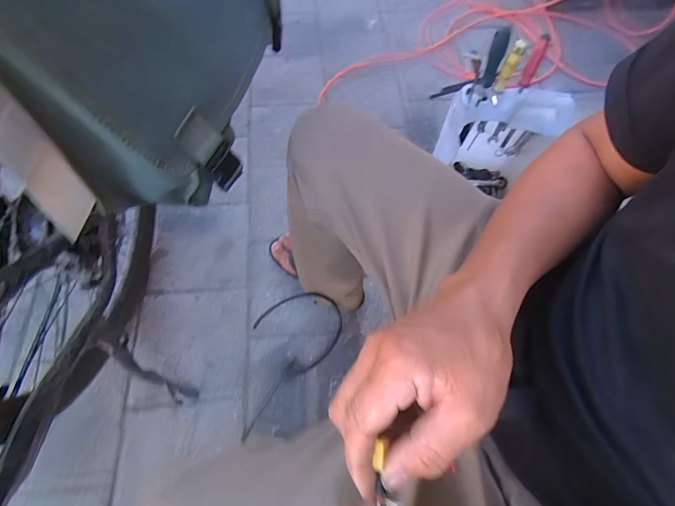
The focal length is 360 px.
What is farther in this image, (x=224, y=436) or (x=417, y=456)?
(x=224, y=436)

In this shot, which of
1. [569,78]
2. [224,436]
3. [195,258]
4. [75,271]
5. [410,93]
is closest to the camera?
[75,271]

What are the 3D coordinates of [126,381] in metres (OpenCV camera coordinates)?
(-0.447, 0.273, 0.757)

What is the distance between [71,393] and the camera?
602 mm

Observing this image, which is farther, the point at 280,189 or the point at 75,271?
the point at 280,189

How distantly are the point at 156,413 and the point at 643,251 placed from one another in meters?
0.83

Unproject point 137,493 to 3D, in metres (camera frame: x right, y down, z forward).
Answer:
(-0.371, 0.447, 0.663)

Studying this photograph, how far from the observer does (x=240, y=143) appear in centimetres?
109.6

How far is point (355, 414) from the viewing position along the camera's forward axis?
0.21 metres

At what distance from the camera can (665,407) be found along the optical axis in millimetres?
207

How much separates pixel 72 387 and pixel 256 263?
423 mm

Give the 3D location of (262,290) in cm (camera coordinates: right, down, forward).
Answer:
(-17.8, 8.9, 85.1)

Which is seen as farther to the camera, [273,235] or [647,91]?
[273,235]

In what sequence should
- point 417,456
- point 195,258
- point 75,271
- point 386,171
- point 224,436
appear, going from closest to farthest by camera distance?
1. point 417,456
2. point 386,171
3. point 75,271
4. point 224,436
5. point 195,258

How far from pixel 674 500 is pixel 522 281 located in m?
0.15

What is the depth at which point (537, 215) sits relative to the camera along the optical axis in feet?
0.99

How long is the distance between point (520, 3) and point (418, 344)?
9.006 ft

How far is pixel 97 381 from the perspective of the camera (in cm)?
76.3

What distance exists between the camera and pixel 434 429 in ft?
0.68

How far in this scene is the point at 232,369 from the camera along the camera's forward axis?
0.78 metres

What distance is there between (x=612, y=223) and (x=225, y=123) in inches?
14.98

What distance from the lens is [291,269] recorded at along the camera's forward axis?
0.84 m

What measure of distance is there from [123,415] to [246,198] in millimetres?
580
